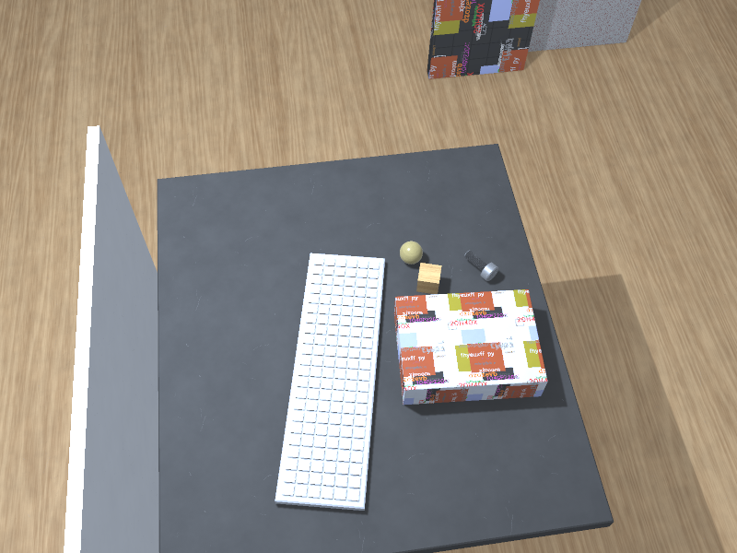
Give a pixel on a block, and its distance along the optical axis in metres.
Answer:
(428, 278), 1.332 metres

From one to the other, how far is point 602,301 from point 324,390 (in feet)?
3.773

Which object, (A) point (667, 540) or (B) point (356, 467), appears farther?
(A) point (667, 540)

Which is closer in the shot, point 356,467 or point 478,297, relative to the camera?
point 356,467

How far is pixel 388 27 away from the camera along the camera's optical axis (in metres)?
2.723

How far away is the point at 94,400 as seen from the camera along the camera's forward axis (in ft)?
3.721

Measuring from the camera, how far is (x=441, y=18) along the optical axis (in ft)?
7.827

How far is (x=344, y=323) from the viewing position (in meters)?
1.306

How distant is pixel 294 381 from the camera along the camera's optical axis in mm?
1254

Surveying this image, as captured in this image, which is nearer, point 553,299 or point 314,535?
point 314,535

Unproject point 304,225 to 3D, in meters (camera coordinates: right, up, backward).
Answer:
(-0.115, 0.092, -1.433)

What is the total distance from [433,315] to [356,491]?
11.77 inches

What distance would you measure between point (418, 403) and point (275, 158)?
4.375 ft

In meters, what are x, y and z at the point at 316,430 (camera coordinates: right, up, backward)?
(-0.079, -0.233, -1.208)

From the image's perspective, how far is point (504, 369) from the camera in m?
1.222

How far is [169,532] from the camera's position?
1142mm

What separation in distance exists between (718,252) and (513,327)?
124.4cm

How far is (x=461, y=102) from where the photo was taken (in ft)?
8.326

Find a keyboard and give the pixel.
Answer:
(333, 385)
